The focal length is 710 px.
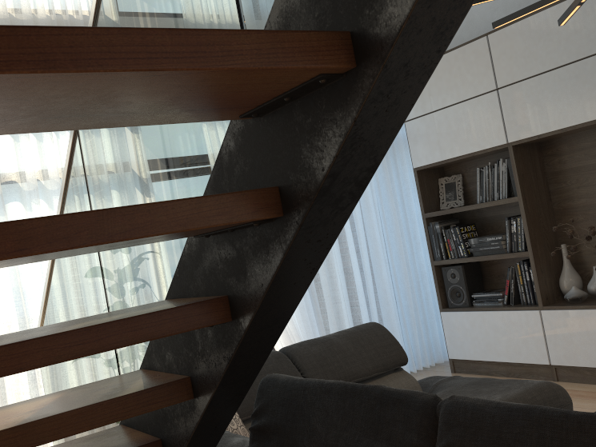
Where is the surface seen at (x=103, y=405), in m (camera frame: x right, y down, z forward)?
(-0.40, 0.38, 1.48)

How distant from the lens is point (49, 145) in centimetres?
455

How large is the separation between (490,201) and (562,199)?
0.50 meters

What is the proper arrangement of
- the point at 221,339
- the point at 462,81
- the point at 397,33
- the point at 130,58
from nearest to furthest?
the point at 130,58
the point at 397,33
the point at 221,339
the point at 462,81

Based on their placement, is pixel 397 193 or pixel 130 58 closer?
pixel 130 58

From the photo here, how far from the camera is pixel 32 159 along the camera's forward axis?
452cm

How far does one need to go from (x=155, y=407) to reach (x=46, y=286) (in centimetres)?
136

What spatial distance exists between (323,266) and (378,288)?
0.63m

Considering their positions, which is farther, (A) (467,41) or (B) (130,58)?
(A) (467,41)

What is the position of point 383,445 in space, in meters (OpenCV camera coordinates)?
(0.16, 0.41, 1.30)

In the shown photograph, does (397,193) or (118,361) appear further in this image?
(397,193)

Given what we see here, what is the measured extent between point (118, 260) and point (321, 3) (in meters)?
1.21

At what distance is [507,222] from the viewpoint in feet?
16.7

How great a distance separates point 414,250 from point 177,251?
4645 millimetres

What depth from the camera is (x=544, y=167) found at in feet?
16.7

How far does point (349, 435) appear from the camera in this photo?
140cm

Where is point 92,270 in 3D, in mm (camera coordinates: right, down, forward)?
(-641, 147, 2229)

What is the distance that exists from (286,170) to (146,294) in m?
0.86

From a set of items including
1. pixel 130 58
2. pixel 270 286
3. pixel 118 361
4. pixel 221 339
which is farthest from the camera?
pixel 118 361

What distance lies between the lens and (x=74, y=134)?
7.16 feet

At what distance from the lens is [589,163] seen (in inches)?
189

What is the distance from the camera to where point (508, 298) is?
5266 mm

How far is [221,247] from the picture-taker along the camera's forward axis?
1.37m
